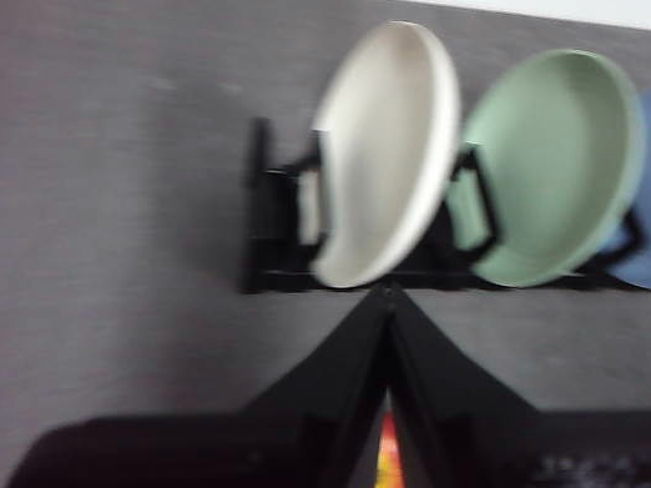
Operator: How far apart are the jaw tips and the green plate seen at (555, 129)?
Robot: Close to 38.9 cm.
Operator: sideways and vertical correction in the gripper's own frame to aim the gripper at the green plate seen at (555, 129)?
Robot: Move 14.1 cm right and 4.8 cm down.
